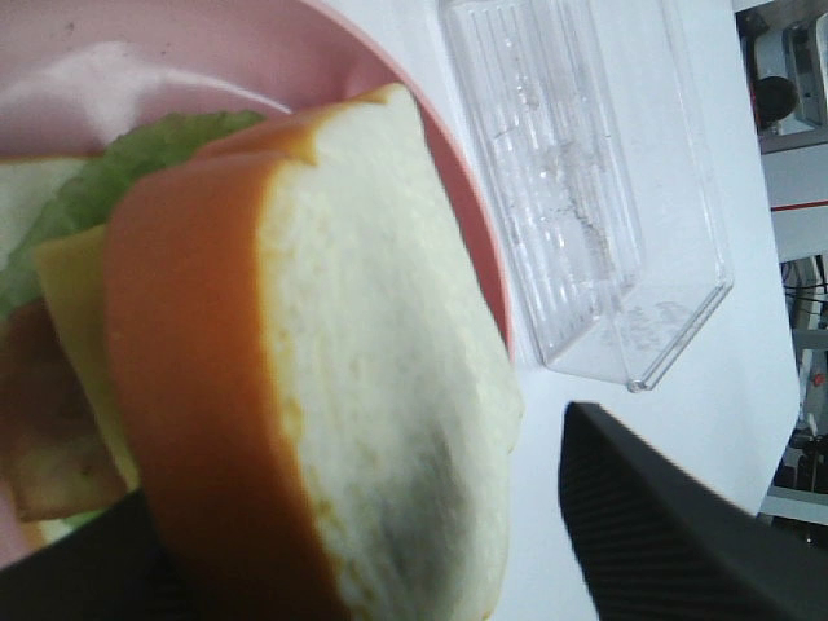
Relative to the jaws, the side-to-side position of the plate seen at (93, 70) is 0.08 meters left.
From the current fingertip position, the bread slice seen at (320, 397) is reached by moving 0.01 meters left, 0.03 meters up and 0.04 meters back.
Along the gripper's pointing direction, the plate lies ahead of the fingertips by 0.07 meters.
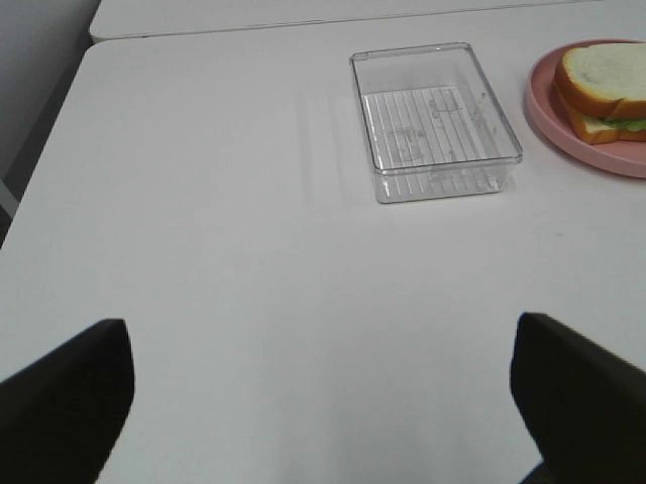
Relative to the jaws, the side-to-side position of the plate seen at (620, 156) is 0.28 meters right.
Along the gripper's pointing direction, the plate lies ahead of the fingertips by 0.35 meters.
